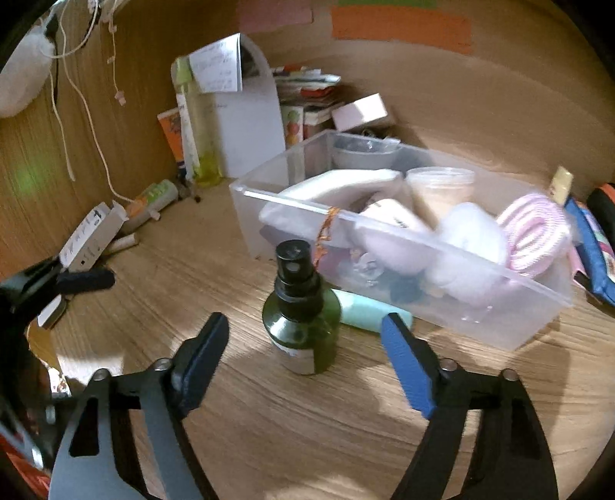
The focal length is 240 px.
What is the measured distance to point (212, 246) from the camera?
0.242 m

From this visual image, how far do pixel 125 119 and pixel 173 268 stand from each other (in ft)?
0.889

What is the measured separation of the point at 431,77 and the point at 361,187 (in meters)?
0.258

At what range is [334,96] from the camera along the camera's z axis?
0.862 feet

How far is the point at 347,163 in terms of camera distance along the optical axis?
280 millimetres

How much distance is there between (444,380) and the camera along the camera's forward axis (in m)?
0.061

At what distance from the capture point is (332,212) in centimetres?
13.7

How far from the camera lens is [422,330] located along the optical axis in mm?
155

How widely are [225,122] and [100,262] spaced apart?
0.892 feet

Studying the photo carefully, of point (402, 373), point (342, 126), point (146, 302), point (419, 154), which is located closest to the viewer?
point (402, 373)

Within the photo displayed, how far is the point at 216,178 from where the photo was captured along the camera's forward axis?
0.349 m

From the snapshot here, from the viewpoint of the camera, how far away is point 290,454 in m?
0.102

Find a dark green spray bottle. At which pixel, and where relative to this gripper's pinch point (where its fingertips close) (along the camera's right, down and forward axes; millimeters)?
(302,327), offset (-2, -2, -19)

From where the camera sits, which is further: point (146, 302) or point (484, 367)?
point (146, 302)

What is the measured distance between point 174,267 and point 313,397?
18.6 centimetres

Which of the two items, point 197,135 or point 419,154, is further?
point 197,135

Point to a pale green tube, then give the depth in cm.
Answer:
[369,312], 15.6 cm

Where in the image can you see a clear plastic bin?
[454, 308]

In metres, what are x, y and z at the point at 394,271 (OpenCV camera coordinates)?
(0.058, 0.010, 0.144)

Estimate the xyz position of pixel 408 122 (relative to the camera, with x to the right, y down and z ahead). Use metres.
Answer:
(0.158, -0.200, 0.293)
